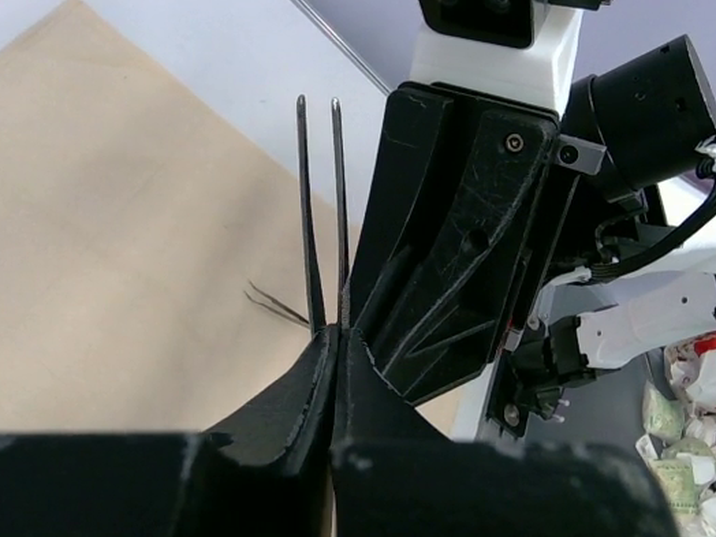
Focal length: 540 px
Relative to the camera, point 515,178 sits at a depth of 172 mm.
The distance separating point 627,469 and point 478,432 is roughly 698 mm.
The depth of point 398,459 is 32 mm.
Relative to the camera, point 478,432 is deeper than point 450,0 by 517 mm.
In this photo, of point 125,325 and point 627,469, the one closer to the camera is point 627,469.
